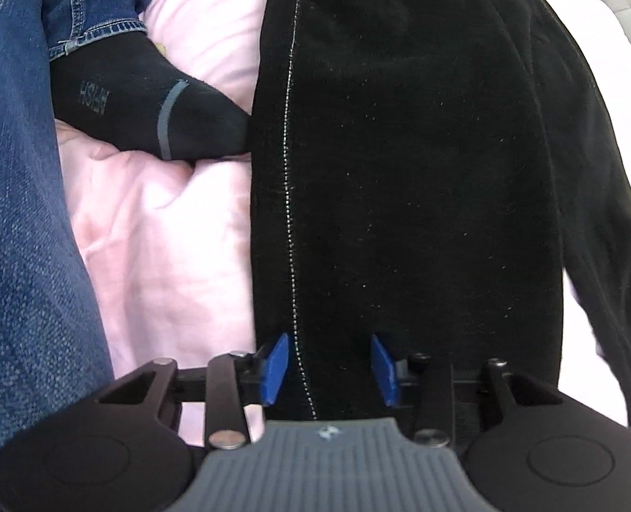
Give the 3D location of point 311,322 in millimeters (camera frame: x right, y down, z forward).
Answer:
(-2, 31, 158)

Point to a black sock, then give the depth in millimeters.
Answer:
(149, 113), 167 millimeters

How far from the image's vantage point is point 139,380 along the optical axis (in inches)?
3.10

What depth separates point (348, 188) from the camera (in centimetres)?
16.9

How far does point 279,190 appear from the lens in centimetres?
17.8

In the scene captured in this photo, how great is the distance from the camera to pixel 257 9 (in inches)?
7.94

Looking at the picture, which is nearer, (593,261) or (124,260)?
(124,260)

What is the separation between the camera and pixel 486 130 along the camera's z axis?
0.635 feet

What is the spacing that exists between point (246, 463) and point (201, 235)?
0.433 ft

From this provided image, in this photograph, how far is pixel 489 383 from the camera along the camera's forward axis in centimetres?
7.6

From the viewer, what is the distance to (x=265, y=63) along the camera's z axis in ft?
0.615

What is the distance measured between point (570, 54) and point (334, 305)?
1.408ft

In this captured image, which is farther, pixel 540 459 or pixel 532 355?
pixel 532 355

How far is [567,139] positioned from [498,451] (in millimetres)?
343

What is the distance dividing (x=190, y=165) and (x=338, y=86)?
9.6cm

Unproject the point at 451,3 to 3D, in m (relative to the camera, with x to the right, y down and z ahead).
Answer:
(0.109, -0.211, 0.216)

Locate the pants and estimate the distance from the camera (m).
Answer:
[404,154], 0.172 m

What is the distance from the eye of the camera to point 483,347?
159 millimetres

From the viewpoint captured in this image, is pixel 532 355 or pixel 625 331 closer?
pixel 532 355

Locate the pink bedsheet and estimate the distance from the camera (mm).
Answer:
(164, 247), 160 mm
